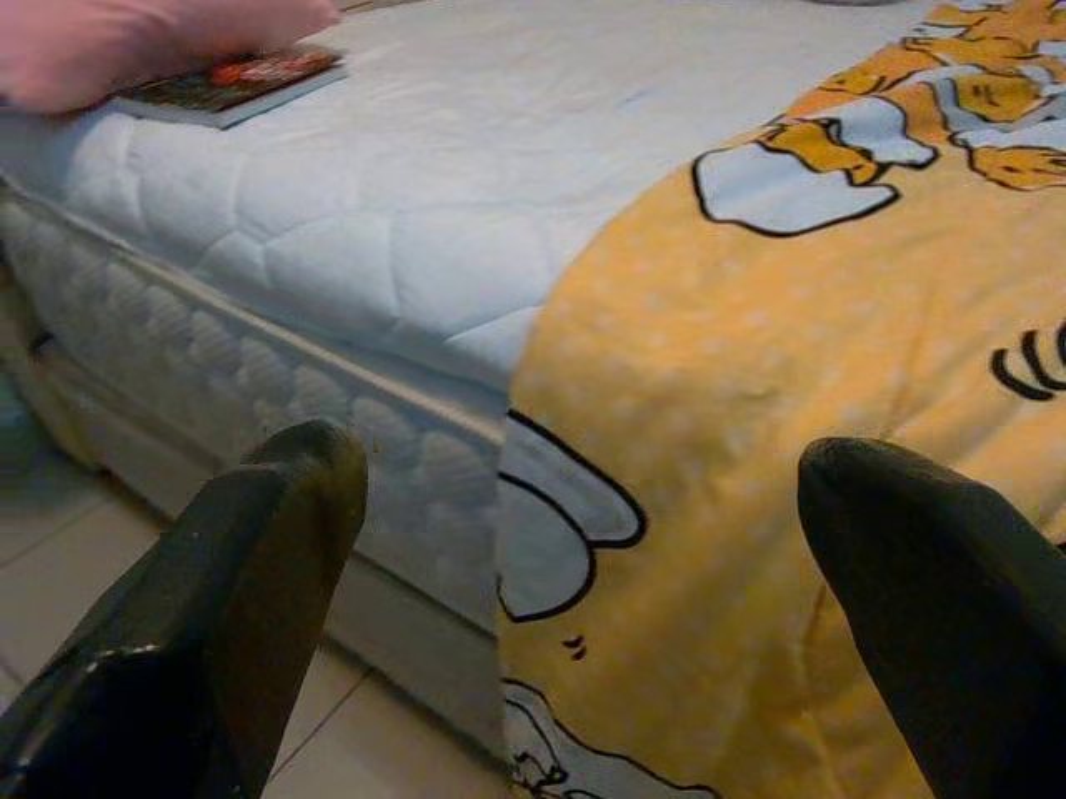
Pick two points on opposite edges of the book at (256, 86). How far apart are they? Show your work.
True size ~ 22.2 cm
Endpoints: (139, 118), (342, 63)
Apparent size = sqrt((342 - 139)**2 + (118 - 63)**2) = 210 px
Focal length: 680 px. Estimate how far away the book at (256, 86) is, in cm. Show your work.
Depth = focal length * true size / apparent size = 680 * 22.2 / 210 = 71.9 cm
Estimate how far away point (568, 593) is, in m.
0.404
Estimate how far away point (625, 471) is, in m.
0.349
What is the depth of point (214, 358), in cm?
60.5
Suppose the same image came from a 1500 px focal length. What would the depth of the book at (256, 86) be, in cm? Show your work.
Depth = focal length * true size / apparent size = 1500 * 22.2 / 210 = 158.6 cm
